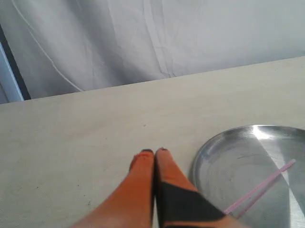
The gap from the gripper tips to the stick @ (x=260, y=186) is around 0.26 metres.
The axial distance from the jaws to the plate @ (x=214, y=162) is 0.21 metres.
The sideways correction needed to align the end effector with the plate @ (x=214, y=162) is 0.09 metres right.
